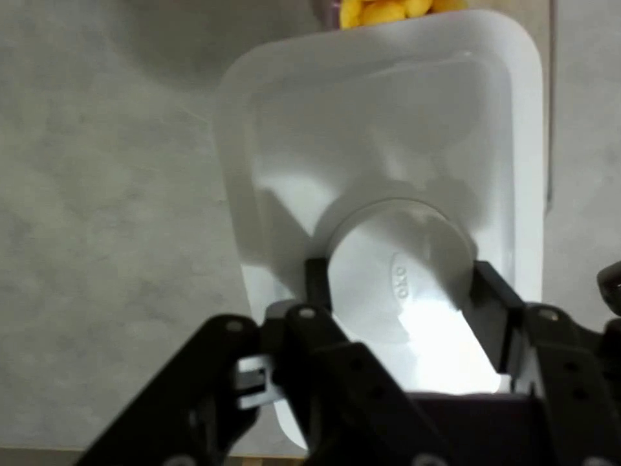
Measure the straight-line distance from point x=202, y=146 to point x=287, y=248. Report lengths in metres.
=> 0.266 metres.
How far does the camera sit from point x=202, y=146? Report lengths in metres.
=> 0.402 metres.
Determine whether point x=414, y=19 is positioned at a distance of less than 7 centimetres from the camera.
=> No.
